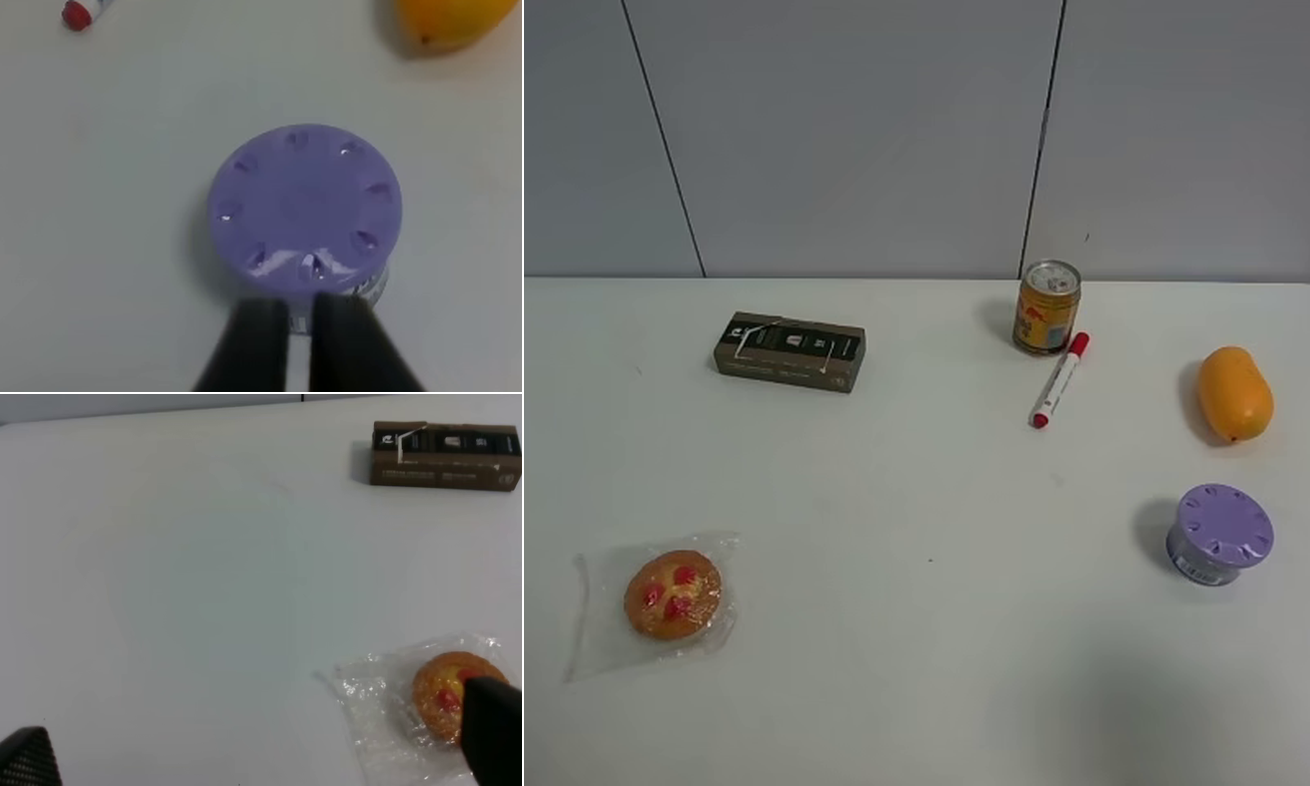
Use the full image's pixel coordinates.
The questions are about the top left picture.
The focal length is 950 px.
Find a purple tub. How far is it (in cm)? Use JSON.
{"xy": [304, 207], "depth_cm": 34.9}
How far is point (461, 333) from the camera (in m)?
0.376
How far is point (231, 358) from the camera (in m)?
0.099
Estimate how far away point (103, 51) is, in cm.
48.1
